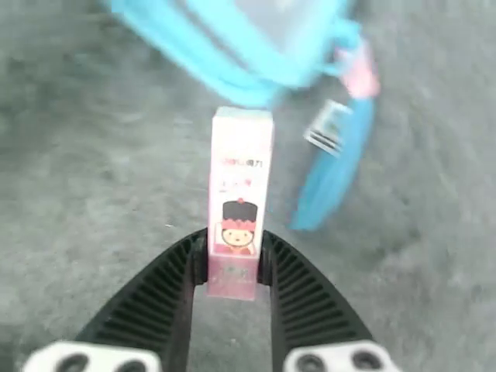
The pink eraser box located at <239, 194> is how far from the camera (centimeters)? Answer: 11.1 centimeters.
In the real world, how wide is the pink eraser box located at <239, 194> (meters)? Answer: 0.019 meters.
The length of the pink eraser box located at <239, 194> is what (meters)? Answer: 0.066 meters.
